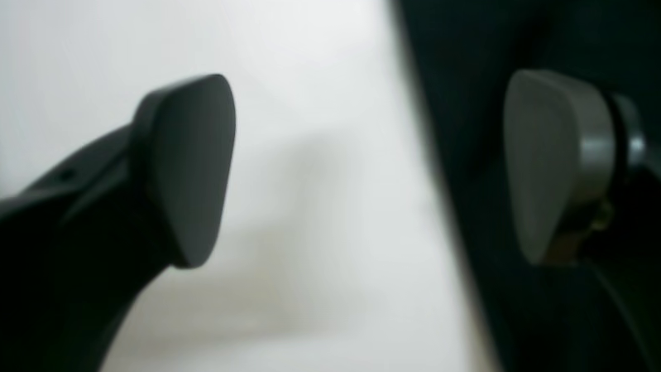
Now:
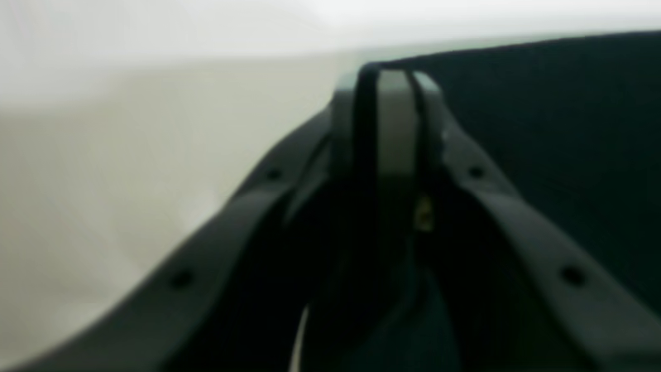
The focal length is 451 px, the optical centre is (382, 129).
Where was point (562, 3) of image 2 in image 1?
out of view
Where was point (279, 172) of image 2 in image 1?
on the gripper
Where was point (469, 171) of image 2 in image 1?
on the gripper
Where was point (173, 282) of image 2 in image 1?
on the gripper
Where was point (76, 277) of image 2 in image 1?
out of view
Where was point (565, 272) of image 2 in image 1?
on the gripper
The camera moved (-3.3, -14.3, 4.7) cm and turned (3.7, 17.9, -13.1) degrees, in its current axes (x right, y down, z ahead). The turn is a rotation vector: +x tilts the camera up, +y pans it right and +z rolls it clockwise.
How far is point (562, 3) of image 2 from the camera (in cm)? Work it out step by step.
In image 1: out of view, so can't triangulate
Depth ~ 14.3 cm
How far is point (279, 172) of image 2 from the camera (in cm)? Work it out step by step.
In image 1: it moves with the camera, so can't triangulate
Depth ~ 8.8 cm
